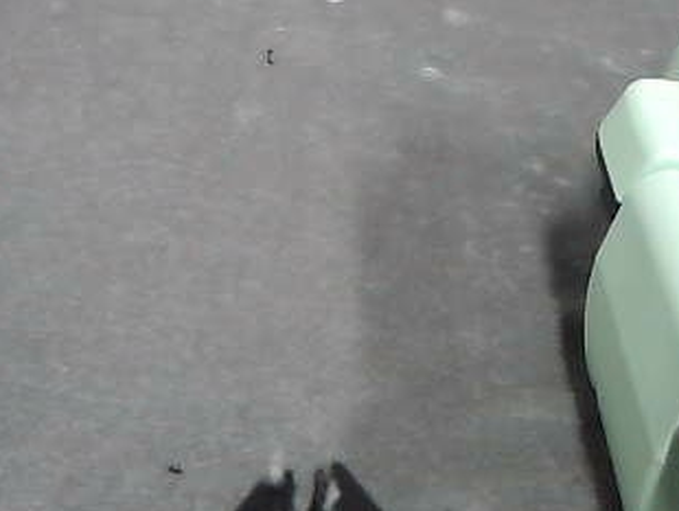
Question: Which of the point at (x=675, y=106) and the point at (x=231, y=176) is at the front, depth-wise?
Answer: point at (x=675, y=106)

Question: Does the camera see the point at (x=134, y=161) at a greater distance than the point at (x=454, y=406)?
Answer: Yes.

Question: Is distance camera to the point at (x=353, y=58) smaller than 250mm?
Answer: No.

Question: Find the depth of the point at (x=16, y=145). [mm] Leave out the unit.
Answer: 364

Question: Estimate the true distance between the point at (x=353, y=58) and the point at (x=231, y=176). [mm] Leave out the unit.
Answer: 124

